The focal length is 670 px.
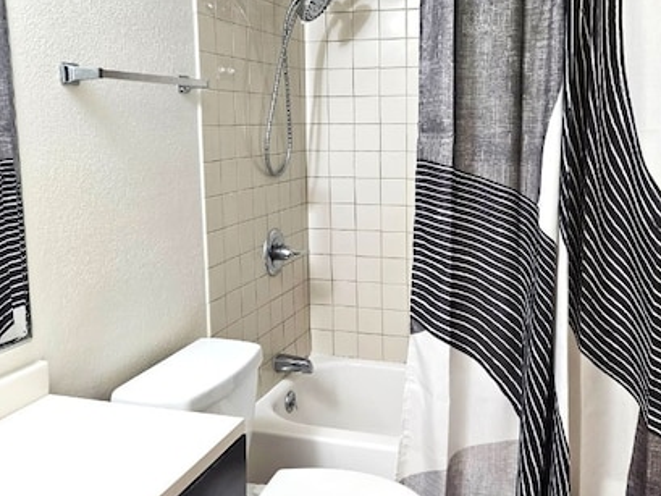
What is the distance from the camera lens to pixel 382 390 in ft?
9.30

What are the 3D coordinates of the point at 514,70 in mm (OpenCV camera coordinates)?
(502, -485, 1765)

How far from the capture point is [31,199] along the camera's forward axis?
1471mm

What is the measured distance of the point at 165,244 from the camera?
193 cm

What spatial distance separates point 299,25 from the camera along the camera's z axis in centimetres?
272

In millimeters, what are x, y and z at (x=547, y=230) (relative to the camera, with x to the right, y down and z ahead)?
(577, -48, 1741)

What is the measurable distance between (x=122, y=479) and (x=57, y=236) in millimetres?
624

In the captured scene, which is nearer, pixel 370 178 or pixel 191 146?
pixel 191 146

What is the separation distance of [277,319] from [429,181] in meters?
1.04

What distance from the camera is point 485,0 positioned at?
5.74ft

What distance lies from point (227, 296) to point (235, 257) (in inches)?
5.5

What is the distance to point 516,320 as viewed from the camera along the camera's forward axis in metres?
1.89

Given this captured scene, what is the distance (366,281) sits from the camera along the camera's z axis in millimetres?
2883

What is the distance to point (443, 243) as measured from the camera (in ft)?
6.18

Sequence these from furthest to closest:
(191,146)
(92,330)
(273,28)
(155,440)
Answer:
(273,28), (191,146), (92,330), (155,440)

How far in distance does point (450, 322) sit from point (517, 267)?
0.25 metres

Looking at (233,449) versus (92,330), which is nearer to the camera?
(233,449)

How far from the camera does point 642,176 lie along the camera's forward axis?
5.55 feet

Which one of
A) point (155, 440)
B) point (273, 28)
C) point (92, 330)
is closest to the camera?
point (155, 440)

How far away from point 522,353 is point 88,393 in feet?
3.79

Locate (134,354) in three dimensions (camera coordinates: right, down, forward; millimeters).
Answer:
(-514, 280, 1822)

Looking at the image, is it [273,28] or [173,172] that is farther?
[273,28]

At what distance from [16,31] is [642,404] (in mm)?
1796
